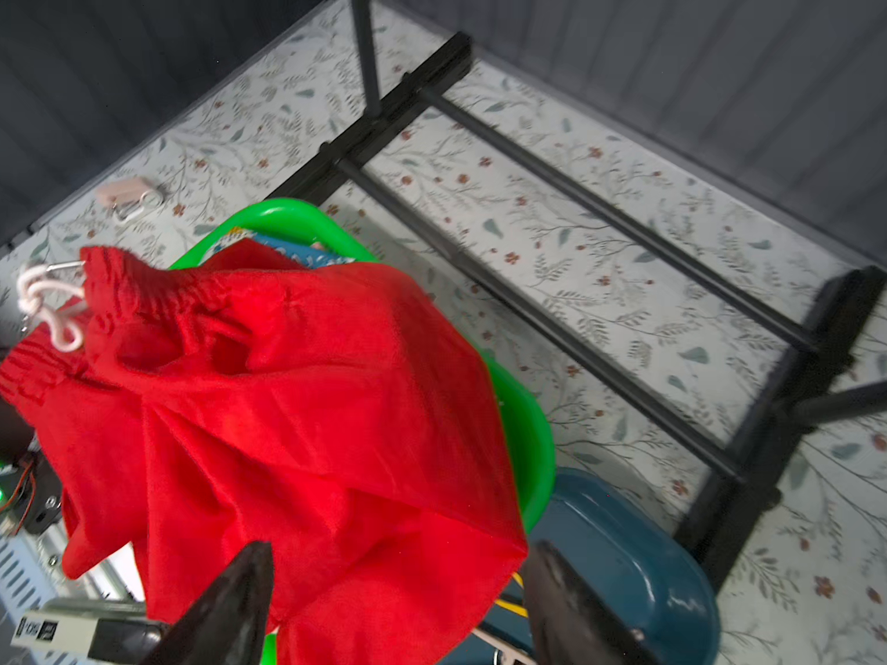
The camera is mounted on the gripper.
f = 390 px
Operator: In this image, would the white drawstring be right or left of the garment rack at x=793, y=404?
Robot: left
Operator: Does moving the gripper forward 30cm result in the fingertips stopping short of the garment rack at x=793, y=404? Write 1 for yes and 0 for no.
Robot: 0
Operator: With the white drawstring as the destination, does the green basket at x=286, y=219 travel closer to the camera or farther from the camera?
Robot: closer
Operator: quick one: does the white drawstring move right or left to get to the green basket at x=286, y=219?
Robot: right
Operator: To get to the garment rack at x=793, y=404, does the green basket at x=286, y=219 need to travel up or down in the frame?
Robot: down
